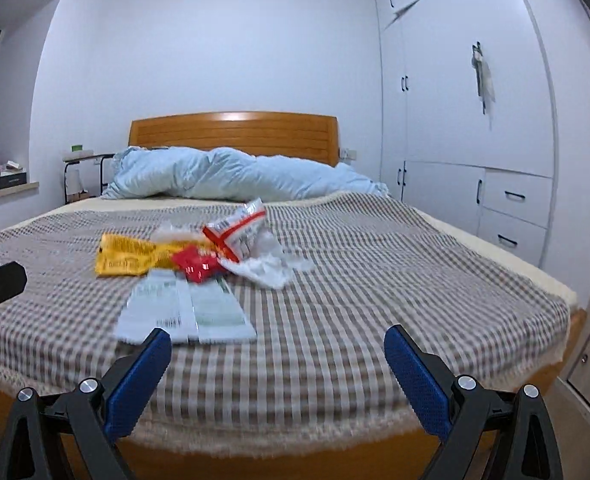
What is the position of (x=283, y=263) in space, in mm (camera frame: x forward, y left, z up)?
(408, 17, -37)

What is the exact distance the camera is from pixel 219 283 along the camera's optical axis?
31.8cm

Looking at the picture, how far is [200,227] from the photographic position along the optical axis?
59.9 cm

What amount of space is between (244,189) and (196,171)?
10.97 inches

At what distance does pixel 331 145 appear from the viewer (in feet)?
6.940

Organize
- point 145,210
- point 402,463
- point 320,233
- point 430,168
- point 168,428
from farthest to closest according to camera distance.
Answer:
point 430,168, point 145,210, point 320,233, point 402,463, point 168,428

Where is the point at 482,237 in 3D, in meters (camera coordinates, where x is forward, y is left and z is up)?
(1.100, -0.957, 0.027)

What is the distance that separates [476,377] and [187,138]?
88.86 inches

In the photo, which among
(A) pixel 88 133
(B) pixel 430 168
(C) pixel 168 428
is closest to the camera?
(C) pixel 168 428

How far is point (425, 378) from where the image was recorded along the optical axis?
7.2 cm

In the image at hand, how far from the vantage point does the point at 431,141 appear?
1.482 meters

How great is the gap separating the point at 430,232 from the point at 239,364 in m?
0.625

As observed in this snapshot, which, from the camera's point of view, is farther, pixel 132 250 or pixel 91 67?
pixel 91 67

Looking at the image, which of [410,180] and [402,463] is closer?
[402,463]

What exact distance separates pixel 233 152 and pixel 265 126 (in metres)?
1.113

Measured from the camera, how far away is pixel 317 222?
2.332ft

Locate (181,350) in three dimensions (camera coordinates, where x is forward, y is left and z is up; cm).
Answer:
(18.4, 9.0, -8.8)

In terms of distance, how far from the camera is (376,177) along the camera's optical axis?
2.310 meters

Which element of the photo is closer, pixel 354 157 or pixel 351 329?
pixel 351 329

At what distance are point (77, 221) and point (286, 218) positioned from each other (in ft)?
2.218

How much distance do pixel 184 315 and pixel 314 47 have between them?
8.230ft

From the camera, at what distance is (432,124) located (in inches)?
56.78

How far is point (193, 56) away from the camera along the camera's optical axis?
179.6 centimetres
